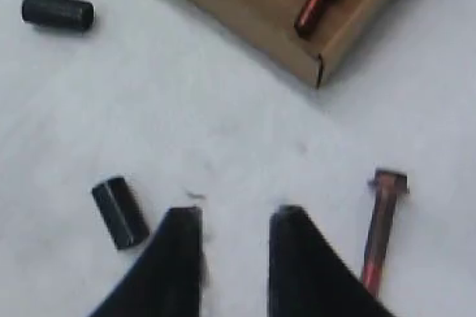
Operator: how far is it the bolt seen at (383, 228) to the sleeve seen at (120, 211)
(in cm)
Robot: 12.0 centimetres or so.
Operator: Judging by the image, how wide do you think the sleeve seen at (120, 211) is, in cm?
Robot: It's about 1.7 centimetres across.
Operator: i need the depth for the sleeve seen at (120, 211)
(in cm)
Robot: About 29.3 centimetres.
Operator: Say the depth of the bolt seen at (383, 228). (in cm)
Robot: Maybe 29.0 centimetres.
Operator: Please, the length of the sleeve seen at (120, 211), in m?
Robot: Roughly 0.034 metres.
